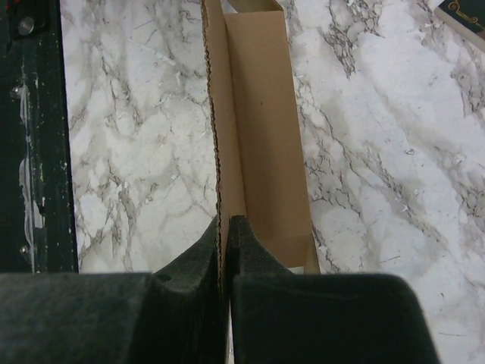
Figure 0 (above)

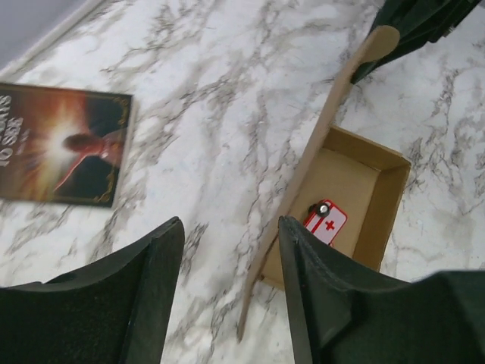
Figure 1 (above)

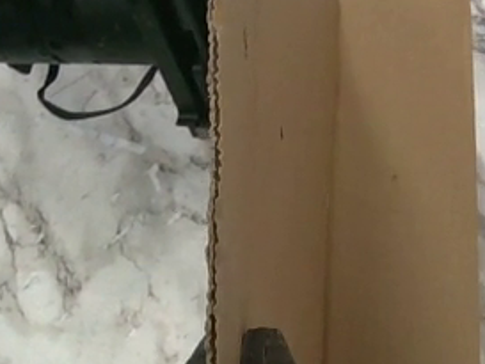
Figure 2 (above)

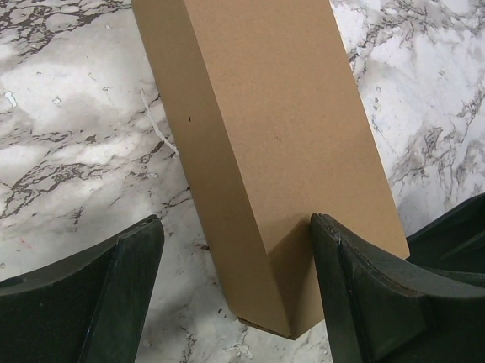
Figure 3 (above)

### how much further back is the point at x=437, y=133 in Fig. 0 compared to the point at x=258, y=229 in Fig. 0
3.4 inches

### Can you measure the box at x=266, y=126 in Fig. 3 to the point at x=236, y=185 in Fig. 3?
1.2 inches

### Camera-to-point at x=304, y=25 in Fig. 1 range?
17.9 inches

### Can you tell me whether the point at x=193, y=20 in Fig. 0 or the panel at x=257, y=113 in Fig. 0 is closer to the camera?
the panel at x=257, y=113 in Fig. 0

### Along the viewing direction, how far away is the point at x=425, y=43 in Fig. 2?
9.8 inches

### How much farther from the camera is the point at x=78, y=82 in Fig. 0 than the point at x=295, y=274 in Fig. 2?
9.7 inches

